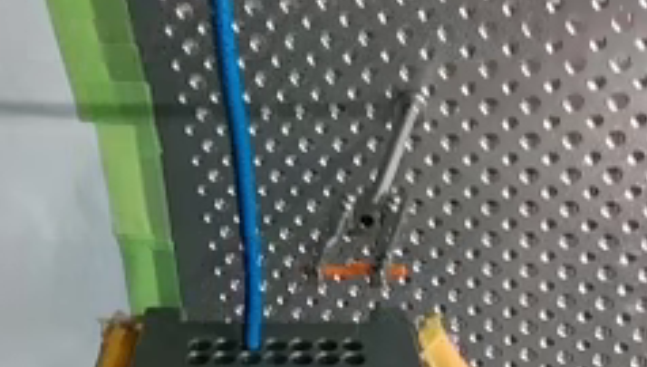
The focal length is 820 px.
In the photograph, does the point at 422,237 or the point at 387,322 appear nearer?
the point at 387,322

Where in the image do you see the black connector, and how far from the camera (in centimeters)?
[278, 360], 11.4 centimeters

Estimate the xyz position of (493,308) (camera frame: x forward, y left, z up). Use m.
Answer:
(0.490, -0.100, -0.074)

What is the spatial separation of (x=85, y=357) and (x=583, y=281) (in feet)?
1.185

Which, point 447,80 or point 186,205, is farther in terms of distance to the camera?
point 186,205

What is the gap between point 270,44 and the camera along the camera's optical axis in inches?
17.60

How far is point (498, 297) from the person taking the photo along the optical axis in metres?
0.486

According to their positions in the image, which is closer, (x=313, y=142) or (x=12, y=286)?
(x=313, y=142)

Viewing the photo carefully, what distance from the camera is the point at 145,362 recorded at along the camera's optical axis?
11.1 cm

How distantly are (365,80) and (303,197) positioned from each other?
8.3 centimetres

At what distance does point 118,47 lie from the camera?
0.470m

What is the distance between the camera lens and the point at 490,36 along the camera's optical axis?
0.421m

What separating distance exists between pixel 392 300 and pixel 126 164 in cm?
18.6

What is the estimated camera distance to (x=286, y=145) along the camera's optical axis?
473 millimetres

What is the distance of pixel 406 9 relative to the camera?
0.422 m

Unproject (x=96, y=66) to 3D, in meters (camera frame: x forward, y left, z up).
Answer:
(0.479, 0.134, 0.069)

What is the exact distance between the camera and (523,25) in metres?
0.413

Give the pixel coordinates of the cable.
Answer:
(232, 104)

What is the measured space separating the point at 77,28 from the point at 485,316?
0.293 metres
